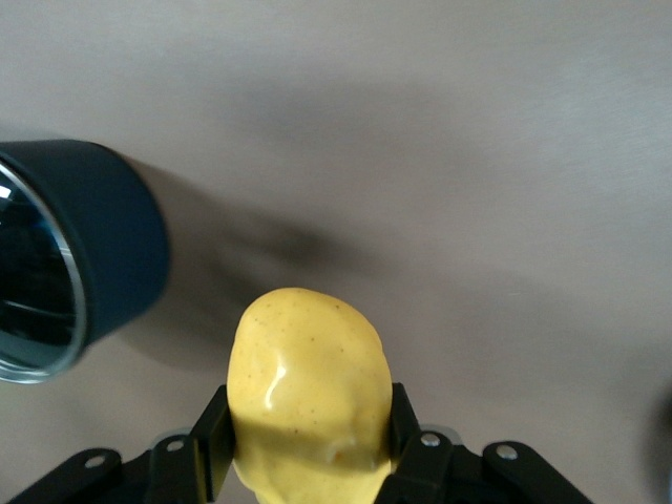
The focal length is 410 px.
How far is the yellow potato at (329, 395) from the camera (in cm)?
13.8
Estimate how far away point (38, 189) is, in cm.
23.1
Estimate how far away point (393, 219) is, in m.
0.27
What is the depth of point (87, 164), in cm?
27.8
